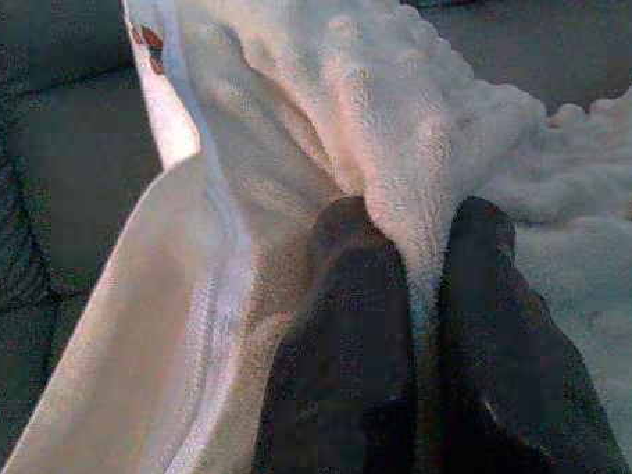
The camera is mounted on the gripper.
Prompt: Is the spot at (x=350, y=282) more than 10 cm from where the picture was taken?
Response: No.

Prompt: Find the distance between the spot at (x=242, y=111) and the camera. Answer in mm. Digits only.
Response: 125

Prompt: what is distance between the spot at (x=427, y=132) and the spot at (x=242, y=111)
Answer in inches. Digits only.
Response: 1.8

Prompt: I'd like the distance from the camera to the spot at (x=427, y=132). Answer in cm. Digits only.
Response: 9.7

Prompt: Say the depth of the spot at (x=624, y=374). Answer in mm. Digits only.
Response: 92

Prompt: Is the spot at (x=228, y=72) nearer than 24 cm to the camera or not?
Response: Yes.

